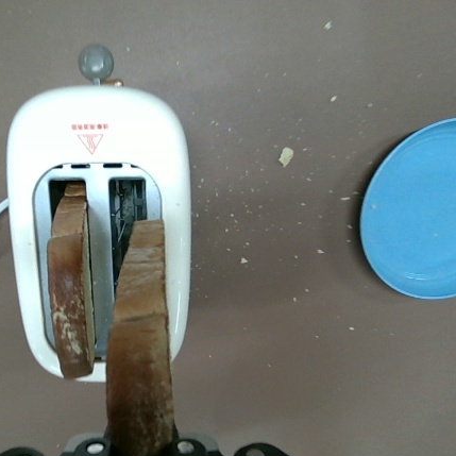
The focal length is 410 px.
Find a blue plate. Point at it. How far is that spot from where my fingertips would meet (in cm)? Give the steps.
Where the fingertips would meet: pixel (144, 415), depth ≈ 16.4 cm
Blue plate: pixel (443, 207), depth ≈ 46.1 cm
Forward = object depth − fingertip depth = 46.1 − 16.4 = 29.7 cm
Right of the fingertips ≈ 31.9 cm
Down from the fingertips ≈ -12.1 cm
Distance = √(forward² + right² + down²) = √(29.7² + 31.9² + (-12.1)²) = 45.2 cm
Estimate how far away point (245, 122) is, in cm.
43.0
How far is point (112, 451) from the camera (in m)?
0.118
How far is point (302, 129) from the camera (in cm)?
43.4
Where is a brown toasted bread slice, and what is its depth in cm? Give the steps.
Position in the image: (142, 318)
Edges: (107, 350), (168, 350)
Size in the image = 168 − 107 = 61 px
Actual size ≈ 1.8 cm
Distance = focal length × actual size / size in the image = 410 × 1.8 / 61 = 12.1 cm
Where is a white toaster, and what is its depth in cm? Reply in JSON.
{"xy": [98, 116], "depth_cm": 26.8}
